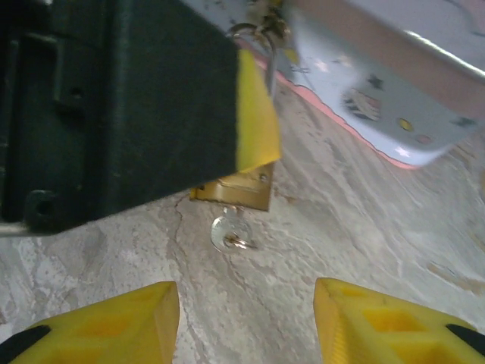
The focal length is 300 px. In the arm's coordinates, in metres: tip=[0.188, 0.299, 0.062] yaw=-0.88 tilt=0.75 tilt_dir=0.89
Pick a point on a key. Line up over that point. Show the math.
Key: pixel (227, 232)
Where the gripper would land: (264, 286)
Error right in the picture ≈ -0.017 m
Error up in the picture ≈ 0.025 m
Picture right, in the arm's axes = (cos(yaw), sin(yaw)) = (cos(-0.88), sin(-0.88)) = (0.637, -0.771)
Picture up, in the arm's axes = (-sin(yaw), cos(yaw)) = (0.771, 0.637)
Move = error right × picture right + error up × picture up = -0.017 × (0.637, -0.771) + 0.025 × (0.771, 0.637) = (0.008, 0.029) m
Target = tip + move = (0.188, 0.299) + (0.008, 0.029) = (0.196, 0.328) m
Distance to move = √(0.008² + 0.029²) = 0.030 m
Lined up to begin with (within 0.02 m)? 0.030 ≥ 0.02, so no
